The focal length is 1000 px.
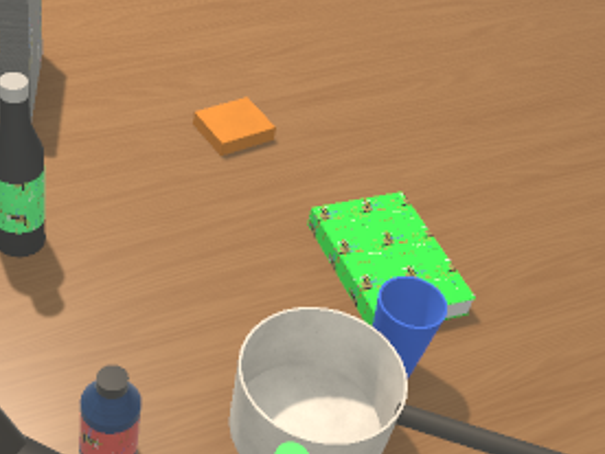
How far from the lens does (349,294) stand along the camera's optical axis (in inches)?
47.15

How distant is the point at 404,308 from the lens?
1.11 meters

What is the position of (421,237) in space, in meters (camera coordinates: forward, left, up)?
(1.251, -0.148, -0.014)

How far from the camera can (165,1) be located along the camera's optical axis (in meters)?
1.60

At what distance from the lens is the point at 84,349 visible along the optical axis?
1.07 m

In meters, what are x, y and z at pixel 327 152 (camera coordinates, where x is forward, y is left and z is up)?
(1.389, -0.034, 0.103)

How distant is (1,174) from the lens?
3.495 ft

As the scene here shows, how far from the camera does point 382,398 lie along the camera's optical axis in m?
1.06

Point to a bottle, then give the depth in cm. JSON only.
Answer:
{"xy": [16, 174], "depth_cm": 106.3}

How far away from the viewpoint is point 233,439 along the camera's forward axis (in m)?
1.02

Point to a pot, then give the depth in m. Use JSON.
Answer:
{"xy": [343, 400], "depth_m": 1.079}

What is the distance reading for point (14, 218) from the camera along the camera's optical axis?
3.633ft
